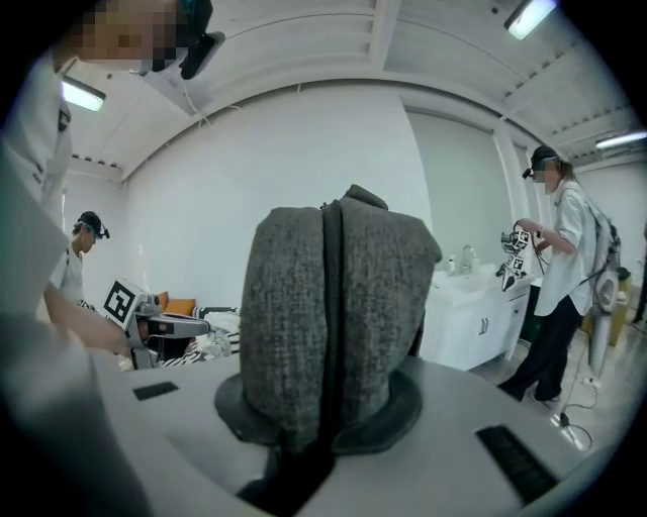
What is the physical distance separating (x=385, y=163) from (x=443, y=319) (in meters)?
1.223

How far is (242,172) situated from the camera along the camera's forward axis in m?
1.133

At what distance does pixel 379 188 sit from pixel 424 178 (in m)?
0.447

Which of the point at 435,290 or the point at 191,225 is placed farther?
the point at 191,225

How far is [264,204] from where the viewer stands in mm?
1158

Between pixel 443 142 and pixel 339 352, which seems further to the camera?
pixel 443 142

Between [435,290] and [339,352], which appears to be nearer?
[339,352]

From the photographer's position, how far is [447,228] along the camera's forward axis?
48.97 inches

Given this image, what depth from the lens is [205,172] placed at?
1.140 metres

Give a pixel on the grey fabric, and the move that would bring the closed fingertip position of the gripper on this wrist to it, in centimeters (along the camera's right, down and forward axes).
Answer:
[290,303], offset (-0.6, -3.7, -4.8)

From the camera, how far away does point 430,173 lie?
1.199 m

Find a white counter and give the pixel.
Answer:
[470, 313]

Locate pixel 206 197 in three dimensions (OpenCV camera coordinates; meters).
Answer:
(-1.095, -0.605, 1.165)

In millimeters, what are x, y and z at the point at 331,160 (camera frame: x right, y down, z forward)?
(58, -819, 1096)

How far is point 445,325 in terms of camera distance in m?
0.718

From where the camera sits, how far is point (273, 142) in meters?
1.096

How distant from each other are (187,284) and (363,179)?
1.933 metres

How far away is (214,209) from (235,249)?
1.425 feet

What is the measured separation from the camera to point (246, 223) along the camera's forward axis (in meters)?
1.180
